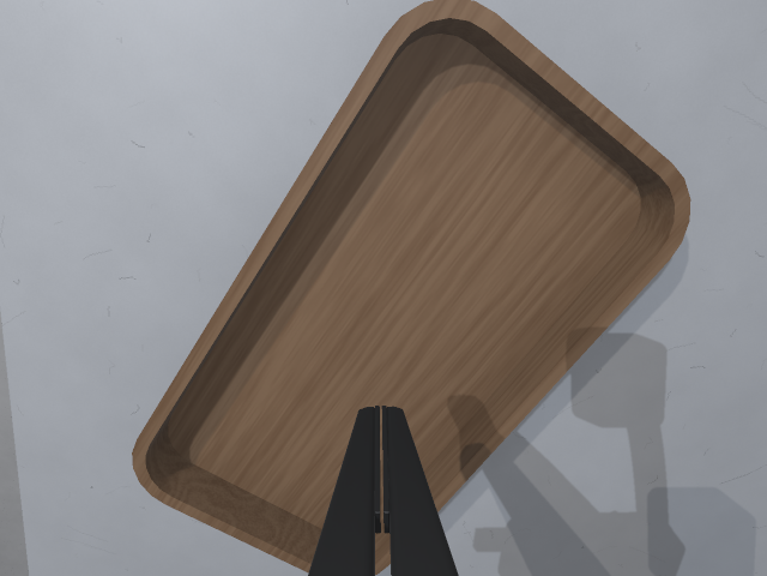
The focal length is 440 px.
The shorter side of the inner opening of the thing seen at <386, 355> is 14 cm.
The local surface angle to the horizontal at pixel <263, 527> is 90 degrees.
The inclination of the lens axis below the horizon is 71 degrees.
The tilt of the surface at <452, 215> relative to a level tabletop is 0 degrees.
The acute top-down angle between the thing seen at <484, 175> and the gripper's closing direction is 55 degrees.
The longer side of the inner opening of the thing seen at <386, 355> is 26 cm.
